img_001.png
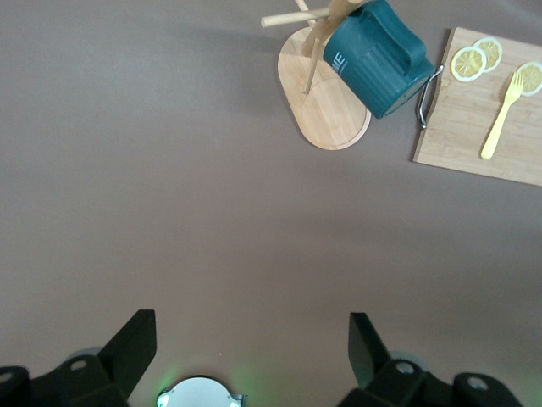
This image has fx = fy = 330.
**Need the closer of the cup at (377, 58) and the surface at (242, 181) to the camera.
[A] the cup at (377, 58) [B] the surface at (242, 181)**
A

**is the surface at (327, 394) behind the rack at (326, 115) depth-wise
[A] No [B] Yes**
B

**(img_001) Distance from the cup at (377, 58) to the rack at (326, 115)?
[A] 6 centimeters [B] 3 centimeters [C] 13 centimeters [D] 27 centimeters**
D

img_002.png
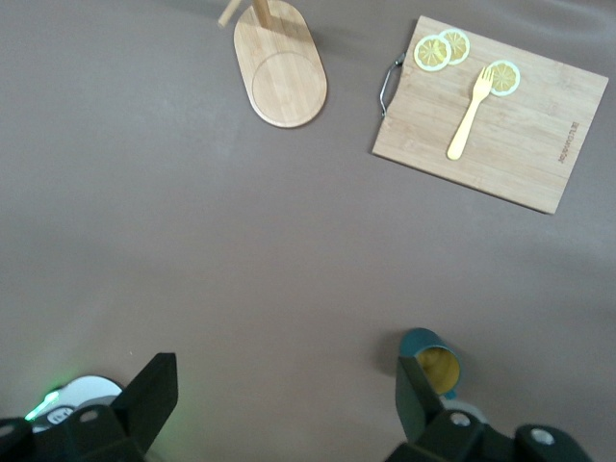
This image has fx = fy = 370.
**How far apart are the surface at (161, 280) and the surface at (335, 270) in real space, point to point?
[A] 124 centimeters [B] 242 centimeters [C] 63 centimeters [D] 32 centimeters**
D

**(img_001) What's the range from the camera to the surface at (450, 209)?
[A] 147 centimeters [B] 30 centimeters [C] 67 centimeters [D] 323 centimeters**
C

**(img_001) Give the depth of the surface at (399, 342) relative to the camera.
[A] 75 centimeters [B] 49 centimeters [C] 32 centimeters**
A

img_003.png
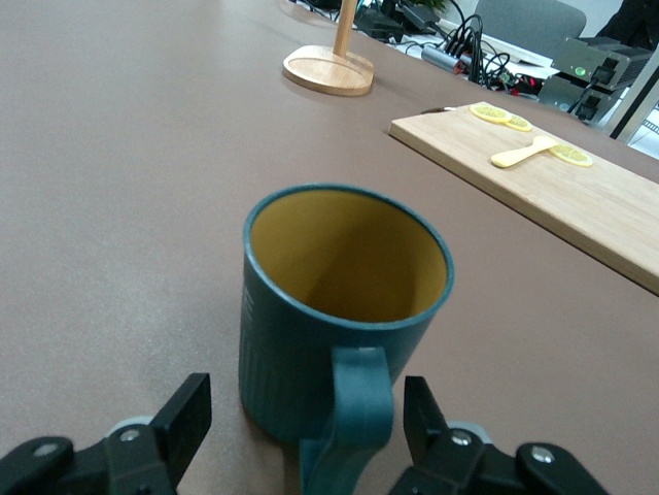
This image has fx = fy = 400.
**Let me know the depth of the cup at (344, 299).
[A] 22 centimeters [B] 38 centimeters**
A

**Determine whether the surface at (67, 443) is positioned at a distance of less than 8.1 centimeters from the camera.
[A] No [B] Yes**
A

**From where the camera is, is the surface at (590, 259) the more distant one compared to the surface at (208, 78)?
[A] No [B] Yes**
A

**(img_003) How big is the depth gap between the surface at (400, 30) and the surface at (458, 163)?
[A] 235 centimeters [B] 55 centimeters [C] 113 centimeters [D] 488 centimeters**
B

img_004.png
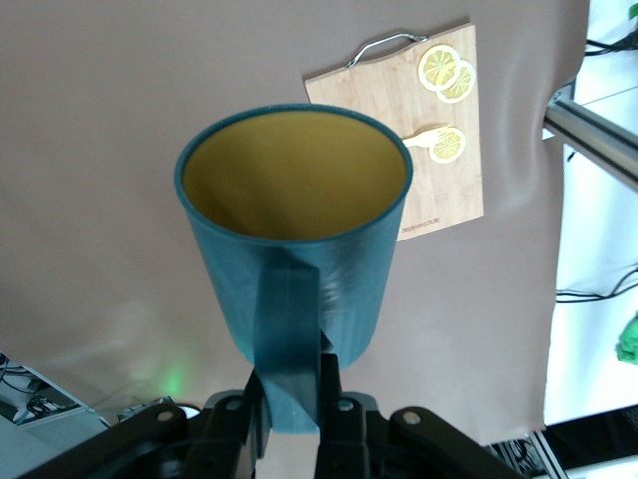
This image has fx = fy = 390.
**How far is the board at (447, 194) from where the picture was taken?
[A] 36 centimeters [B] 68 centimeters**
B

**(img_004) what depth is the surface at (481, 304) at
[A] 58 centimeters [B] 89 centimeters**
B

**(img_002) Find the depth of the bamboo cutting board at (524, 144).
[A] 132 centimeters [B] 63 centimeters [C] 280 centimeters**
B

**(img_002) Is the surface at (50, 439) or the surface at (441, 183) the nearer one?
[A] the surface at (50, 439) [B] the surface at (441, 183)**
A

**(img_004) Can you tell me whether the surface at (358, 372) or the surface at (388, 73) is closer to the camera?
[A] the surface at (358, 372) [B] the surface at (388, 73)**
B

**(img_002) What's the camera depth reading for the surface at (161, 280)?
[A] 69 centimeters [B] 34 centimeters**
A

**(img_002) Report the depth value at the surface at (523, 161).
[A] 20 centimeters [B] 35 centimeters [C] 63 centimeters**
C

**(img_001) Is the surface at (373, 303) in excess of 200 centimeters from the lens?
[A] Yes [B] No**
B

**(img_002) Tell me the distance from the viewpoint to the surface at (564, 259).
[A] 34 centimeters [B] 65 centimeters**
B

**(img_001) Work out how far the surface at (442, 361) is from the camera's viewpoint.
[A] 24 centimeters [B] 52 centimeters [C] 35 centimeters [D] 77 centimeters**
D

